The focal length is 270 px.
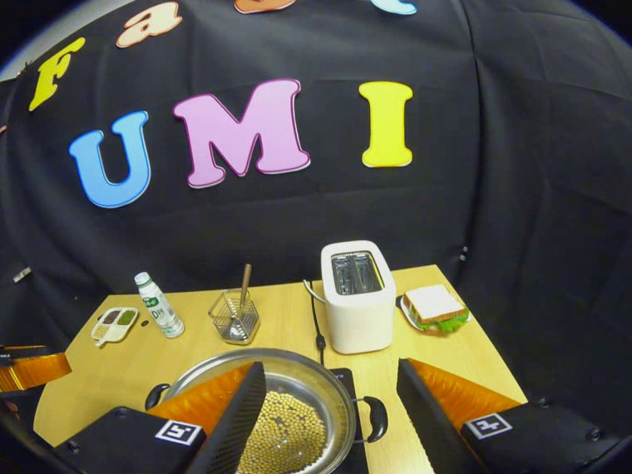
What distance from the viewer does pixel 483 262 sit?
3.013 feet

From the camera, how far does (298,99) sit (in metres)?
0.699

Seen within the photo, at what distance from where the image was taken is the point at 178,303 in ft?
2.475

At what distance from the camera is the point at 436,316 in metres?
0.492

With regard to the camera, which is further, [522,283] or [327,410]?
[522,283]

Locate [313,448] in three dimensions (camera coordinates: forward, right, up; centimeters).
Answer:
(26.0, -0.9, -33.1)

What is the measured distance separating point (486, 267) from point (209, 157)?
1100 mm

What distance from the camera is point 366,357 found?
0.479 m

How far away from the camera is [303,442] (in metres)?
0.271

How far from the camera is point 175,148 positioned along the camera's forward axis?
0.717m

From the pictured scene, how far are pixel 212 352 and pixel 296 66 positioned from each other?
3.011ft

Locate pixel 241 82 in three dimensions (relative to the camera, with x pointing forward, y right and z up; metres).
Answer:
(0.662, -0.229, 0.531)

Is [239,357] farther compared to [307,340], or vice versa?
[307,340]

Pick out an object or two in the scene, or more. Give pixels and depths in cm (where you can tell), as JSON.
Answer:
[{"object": "toaster", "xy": [357, 296], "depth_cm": 44.4}, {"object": "pot", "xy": [267, 417]}, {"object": "sandwich", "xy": [433, 309], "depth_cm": 51.3}]

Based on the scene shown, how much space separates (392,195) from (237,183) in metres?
0.503

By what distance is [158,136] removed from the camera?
0.689 meters

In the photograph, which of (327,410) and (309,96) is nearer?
(327,410)

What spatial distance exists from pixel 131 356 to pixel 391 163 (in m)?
1.018
